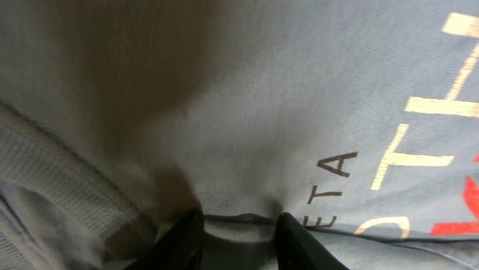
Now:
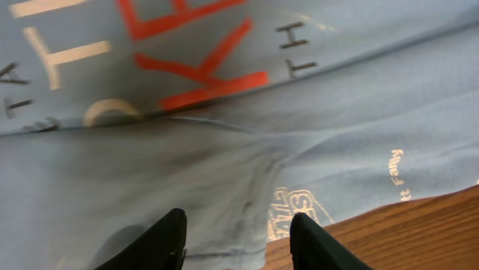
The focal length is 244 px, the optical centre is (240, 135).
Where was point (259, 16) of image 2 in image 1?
out of view
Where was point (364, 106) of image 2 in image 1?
out of view
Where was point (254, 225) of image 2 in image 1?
out of view
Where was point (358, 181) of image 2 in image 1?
out of view
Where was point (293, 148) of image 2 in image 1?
out of view
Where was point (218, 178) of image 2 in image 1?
out of view
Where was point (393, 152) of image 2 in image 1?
out of view
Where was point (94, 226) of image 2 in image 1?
out of view
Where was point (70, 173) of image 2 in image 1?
out of view
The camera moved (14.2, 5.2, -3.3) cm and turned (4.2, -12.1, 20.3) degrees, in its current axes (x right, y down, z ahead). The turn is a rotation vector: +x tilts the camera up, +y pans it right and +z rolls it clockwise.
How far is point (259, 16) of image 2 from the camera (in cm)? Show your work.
Match in image 1: out of view, so can't triangulate
Depth ≈ 12.1 cm
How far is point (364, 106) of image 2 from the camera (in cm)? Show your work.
Match in image 1: out of view, so can't triangulate
Depth ≈ 14.5 cm
